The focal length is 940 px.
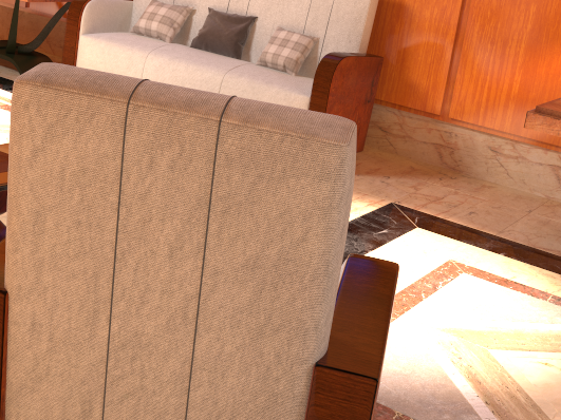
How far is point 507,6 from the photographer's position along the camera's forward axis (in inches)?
188

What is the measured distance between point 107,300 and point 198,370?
0.62 ft

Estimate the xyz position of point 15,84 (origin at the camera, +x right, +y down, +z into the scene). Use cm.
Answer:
(-41, -19, 143)

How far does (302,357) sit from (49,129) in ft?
1.76

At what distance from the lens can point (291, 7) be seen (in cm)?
507

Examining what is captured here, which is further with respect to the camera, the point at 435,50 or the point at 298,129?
the point at 435,50

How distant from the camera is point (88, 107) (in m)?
1.41

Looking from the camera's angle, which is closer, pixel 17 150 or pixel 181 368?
pixel 17 150

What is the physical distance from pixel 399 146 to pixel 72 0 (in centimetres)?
218

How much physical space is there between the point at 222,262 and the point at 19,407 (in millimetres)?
499

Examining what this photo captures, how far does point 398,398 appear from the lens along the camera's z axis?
266 cm

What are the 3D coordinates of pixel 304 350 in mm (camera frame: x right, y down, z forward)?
(37, 219, 1510)

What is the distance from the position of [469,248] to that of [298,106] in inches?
46.9

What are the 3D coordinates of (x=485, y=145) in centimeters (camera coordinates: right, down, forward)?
(109, -35, 503)

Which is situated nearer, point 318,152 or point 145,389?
point 318,152

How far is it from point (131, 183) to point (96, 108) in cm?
13

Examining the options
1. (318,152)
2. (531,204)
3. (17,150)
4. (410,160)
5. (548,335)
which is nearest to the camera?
(318,152)

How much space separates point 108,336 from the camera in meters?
1.57

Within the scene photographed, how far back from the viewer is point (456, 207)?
4498mm

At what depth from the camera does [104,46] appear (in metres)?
5.27

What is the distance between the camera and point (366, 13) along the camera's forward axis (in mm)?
4883

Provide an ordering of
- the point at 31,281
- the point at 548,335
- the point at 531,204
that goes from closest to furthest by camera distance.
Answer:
the point at 31,281
the point at 548,335
the point at 531,204

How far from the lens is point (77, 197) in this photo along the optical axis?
1479 mm
